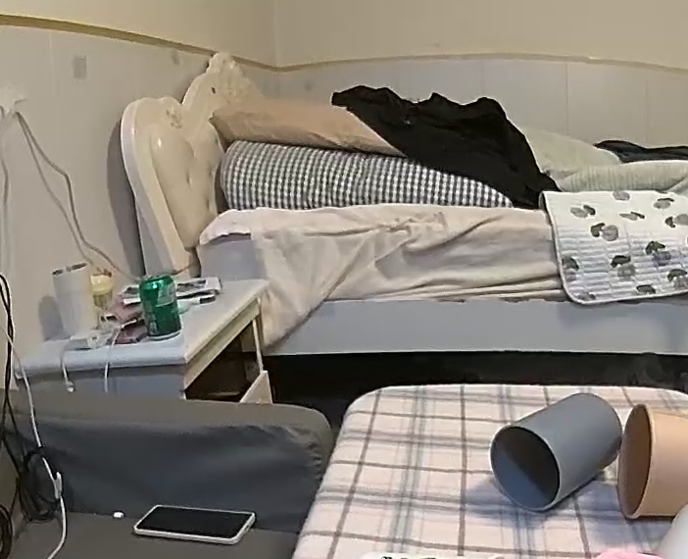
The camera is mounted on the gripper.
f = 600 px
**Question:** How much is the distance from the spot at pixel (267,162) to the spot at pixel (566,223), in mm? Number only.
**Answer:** 841

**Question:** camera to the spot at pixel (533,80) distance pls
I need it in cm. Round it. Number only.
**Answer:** 269

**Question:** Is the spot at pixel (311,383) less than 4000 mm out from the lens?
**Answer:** Yep

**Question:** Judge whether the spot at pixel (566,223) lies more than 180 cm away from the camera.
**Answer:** Nope

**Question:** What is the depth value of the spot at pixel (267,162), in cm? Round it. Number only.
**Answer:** 173

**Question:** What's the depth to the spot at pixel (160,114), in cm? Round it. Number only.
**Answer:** 156

